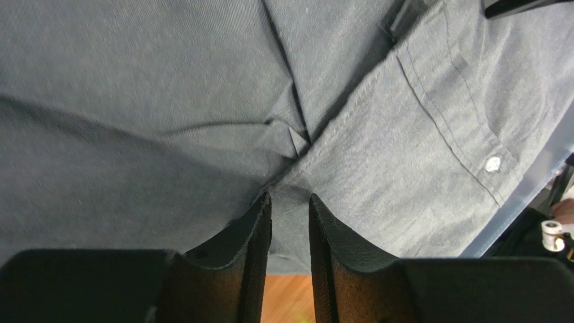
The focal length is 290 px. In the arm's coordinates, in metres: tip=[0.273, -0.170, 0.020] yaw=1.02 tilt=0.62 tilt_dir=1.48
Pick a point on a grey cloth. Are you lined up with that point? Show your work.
Grey cloth: at (202, 101)
Going straight down, the gripper lands at: (289, 201)
Error right in the picture: about -0.033 m
Error up in the picture: about 0.059 m
Picture right, in the arm's axes = (cos(yaw), sin(yaw)) = (cos(1.02), sin(1.02)) = (0.523, 0.852)
Picture up, in the arm's axes = (-sin(yaw), cos(yaw)) = (-0.852, 0.523)
Move = error right * picture right + error up * picture up = -0.033 * (0.523, 0.852) + 0.059 * (-0.852, 0.523) = (-0.068, 0.003) m
Goal = tip + move = (0.273, -0.170) + (-0.068, 0.003) = (0.205, -0.167) m
Length of the move = sqrt((-0.068)^2 + 0.003^2) = 0.068 m
Lined up (within 0.02 m)? 0.068 >= 0.02, so no
